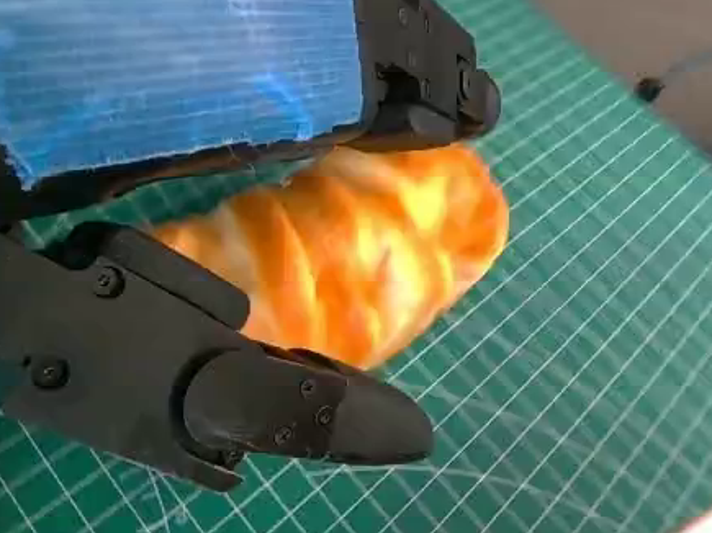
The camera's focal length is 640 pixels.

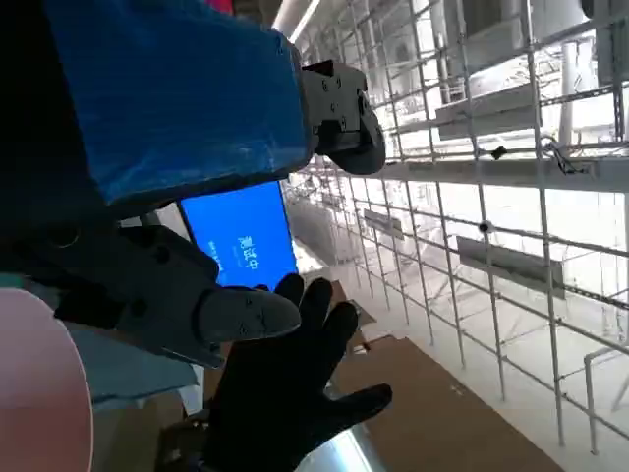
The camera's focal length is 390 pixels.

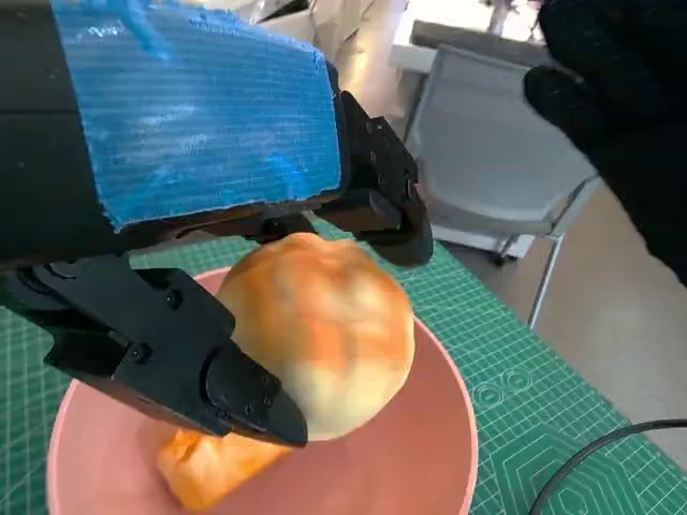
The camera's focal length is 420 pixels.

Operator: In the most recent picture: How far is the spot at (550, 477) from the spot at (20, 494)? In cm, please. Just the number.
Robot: 33.0
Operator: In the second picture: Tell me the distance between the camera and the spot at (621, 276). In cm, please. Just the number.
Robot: 227.2
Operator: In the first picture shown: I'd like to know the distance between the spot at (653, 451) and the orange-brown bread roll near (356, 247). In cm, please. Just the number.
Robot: 12.8
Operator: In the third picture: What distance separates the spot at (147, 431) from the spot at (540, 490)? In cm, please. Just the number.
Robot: 25.3
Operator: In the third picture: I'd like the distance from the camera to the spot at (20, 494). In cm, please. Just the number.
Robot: 24.0
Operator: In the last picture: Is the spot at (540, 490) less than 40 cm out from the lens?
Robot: yes
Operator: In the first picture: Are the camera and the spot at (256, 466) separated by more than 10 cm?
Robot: yes
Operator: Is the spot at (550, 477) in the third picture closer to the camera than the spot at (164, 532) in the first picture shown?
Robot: no
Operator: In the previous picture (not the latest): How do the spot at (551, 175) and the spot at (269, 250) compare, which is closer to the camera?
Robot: spot at (269, 250)
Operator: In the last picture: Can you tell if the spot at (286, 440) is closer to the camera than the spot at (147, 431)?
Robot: yes
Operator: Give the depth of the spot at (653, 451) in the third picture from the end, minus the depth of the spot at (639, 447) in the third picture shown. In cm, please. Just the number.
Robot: -11.1
